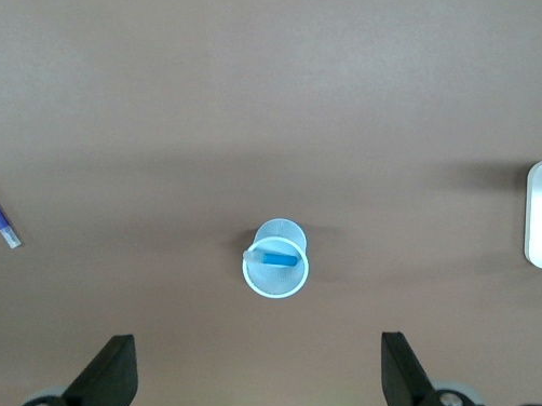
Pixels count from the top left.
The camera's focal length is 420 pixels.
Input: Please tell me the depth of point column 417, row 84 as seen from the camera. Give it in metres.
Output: ~0.591 metres.
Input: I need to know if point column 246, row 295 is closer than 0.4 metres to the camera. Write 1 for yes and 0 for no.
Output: 0
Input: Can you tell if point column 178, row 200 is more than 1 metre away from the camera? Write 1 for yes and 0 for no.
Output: 0
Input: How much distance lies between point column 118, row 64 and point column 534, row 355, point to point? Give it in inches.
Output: ~31.9 inches.
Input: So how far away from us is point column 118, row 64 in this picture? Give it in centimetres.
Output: ~61.6 centimetres.
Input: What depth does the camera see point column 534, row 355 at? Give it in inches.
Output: ~26.8 inches.
